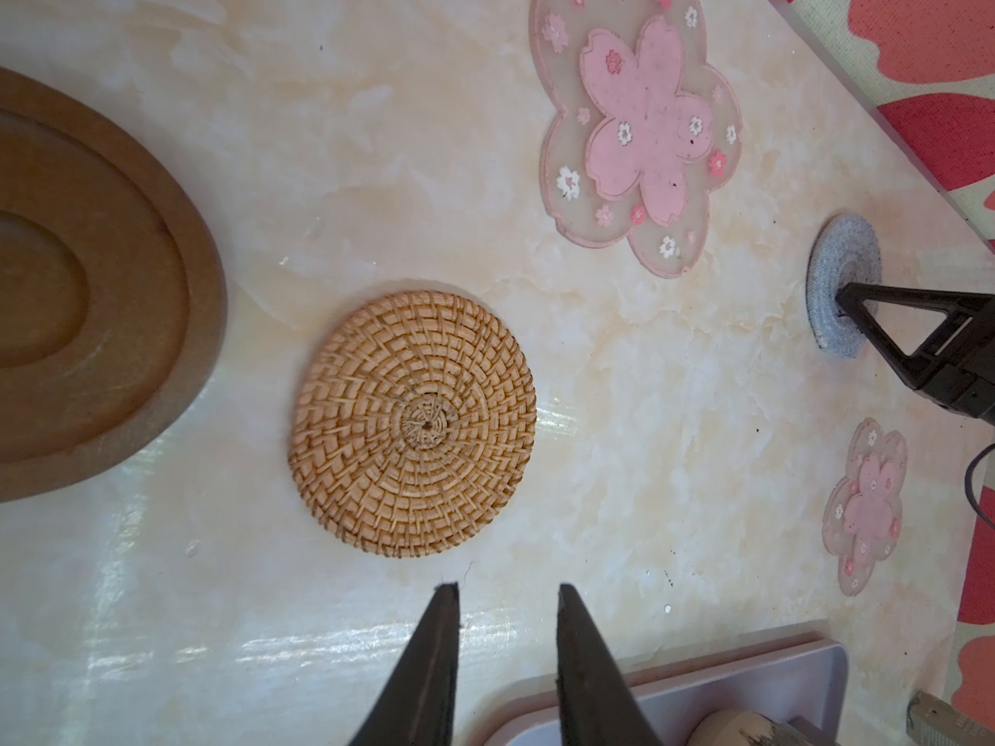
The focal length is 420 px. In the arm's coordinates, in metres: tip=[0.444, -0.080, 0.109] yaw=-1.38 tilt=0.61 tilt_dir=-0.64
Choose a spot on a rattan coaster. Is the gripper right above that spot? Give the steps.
Rattan coaster: at (412, 423)
Spot straight below the gripper: (400, 481)
Offset right in the image ≈ 0.006 m
Offset up in the image ≈ 0.022 m
Image right, in the arm's axes = (cos(yaw), sin(yaw)) = (cos(-1.38), sin(-1.38)) = (0.190, -0.982)
Image up, in the arm's axes = (-sin(yaw), cos(yaw)) = (0.982, 0.190)
Move = offset right × image right + offset up × image up = 0.006 × (0.190, -0.982) + 0.022 × (0.982, 0.190) = (0.023, -0.002) m
Goal = tip + move = (0.444, -0.080) + (0.023, -0.002) = (0.467, -0.082) m
Distance to move = √(0.023² + (-0.002)²) = 0.023 m
Lined up (within 0.02 m)? 0.023 ≥ 0.02, so no
